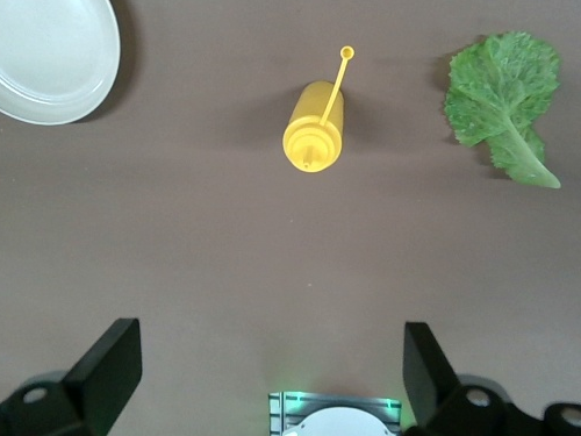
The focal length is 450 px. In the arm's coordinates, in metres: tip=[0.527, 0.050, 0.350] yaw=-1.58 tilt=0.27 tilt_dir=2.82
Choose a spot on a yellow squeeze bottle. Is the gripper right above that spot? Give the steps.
Yellow squeeze bottle: at (311, 137)
Where the gripper would land: (310, 152)
Offset right in the picture ≈ 0.001 m
Offset up in the picture ≈ 0.012 m
Picture right, in the arm's axes = (cos(yaw), sin(yaw)) = (cos(-1.58), sin(-1.58)) = (-0.009, -1.000)
Picture up, in the arm's axes = (-sin(yaw), cos(yaw)) = (1.000, -0.009)
Move = offset right * picture right + offset up * picture up = 0.001 * (-0.009, -1.000) + 0.012 * (1.000, -0.009) = (0.012, -0.001) m
Goal = tip + move = (0.527, 0.050) + (0.012, -0.001) = (0.539, 0.049) m
Length of the move = sqrt(0.012^2 + (-0.001)^2) = 0.012 m
Lined up (within 0.02 m)? 0.012 < 0.02, so yes
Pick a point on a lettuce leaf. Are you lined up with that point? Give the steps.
Lettuce leaf: at (503, 76)
Where the gripper would land: (310, 152)
Offset right in the picture ≈ 0.184 m
Offset up in the picture ≈ 0.037 m
Picture right, in the arm's axes = (cos(yaw), sin(yaw)) = (cos(-1.58), sin(-1.58)) = (-0.009, -1.000)
Picture up, in the arm's axes = (-sin(yaw), cos(yaw)) = (1.000, -0.009)
Move = offset right * picture right + offset up * picture up = 0.184 * (-0.009, -1.000) + 0.037 * (1.000, -0.009) = (0.035, -0.184) m
Goal = tip + move = (0.527, 0.050) + (0.035, -0.184) = (0.562, -0.134) m
Length of the move = sqrt(0.035^2 + (-0.184)^2) = 0.187 m
Lined up (within 0.02 m)? 0.187 >= 0.02, so no
